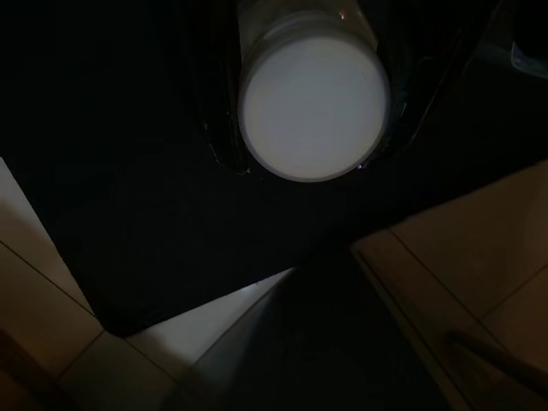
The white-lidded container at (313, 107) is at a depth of 7 cm.
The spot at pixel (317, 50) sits 7 cm from the camera.
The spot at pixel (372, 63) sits 7 cm from the camera.
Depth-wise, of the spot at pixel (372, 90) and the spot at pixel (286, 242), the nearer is the spot at pixel (372, 90).
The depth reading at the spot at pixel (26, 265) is 71 cm.
